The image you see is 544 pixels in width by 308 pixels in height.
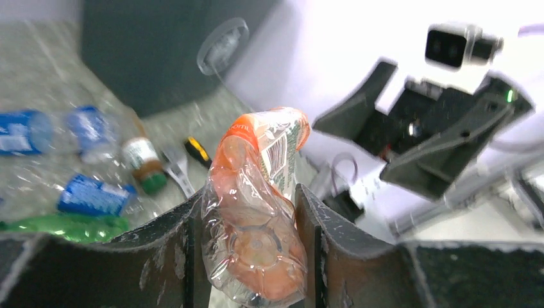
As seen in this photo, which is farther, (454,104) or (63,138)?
(63,138)

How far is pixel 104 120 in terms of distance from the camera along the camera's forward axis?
0.460 m

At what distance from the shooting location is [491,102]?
0.759 ft

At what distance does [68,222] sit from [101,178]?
123 millimetres

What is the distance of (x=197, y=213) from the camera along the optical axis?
10.0cm

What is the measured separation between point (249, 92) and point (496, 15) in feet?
2.033

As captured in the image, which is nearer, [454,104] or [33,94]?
[454,104]

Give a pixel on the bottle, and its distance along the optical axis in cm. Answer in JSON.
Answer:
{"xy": [256, 218], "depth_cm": 10.8}

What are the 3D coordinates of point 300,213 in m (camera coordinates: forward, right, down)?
(0.099, 0.010, 0.020)

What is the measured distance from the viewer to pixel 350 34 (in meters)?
0.674

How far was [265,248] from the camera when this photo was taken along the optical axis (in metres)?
0.104

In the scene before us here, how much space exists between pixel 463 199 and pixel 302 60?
55.5cm

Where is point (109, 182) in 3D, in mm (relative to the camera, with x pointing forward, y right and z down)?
(463, -273, 45)

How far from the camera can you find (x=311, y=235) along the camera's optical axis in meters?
0.079

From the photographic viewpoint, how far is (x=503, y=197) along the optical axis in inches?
27.84

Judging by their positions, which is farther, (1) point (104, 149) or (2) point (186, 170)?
(2) point (186, 170)

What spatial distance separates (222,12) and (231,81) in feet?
1.401

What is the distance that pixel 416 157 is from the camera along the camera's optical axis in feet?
0.727
